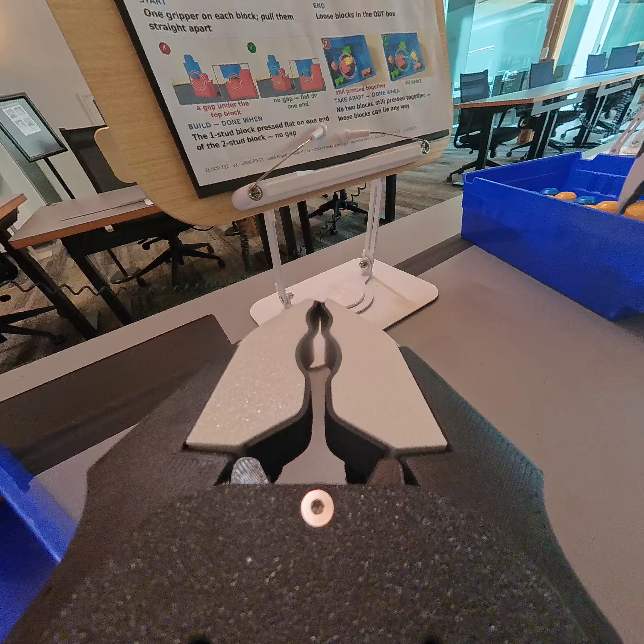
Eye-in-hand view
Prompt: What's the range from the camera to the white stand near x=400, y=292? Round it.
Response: It's roughly 37 cm from the lens.

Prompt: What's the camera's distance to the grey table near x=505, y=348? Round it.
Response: 27 cm from the camera.

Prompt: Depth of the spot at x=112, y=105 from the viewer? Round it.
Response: The depth is 18 cm.

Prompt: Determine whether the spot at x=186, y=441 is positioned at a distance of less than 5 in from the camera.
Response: Yes

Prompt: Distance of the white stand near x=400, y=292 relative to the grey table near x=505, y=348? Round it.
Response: Straight line: 14 cm.

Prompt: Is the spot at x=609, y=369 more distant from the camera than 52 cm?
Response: No

